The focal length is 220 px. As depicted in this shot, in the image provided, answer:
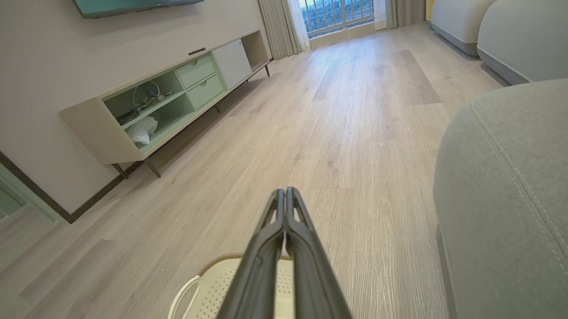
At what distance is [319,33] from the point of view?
10.838ft

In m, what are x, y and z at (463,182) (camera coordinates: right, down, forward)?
(0.247, 0.031, 0.298)

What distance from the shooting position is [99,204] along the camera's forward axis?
4.054 feet

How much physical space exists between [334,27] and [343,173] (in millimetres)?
3155

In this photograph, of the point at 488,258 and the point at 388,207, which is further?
the point at 388,207

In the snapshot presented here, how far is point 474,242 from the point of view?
253 mm

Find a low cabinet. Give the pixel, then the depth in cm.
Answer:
(168,97), 136.7 cm

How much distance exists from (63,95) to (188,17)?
125.5cm

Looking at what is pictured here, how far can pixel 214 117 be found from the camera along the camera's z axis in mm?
1899

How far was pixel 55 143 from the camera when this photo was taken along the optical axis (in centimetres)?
107.3

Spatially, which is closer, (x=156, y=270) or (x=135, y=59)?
(x=156, y=270)

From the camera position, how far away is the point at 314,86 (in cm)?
181.4

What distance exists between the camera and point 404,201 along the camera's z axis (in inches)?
25.73

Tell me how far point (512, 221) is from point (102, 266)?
3.754 feet

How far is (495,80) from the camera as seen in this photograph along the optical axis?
1.055 metres

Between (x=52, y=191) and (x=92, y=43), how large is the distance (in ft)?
2.783

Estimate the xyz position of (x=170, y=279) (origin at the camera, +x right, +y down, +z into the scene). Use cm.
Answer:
(-35.3, 37.2, 67.6)

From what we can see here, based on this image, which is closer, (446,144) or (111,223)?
(446,144)
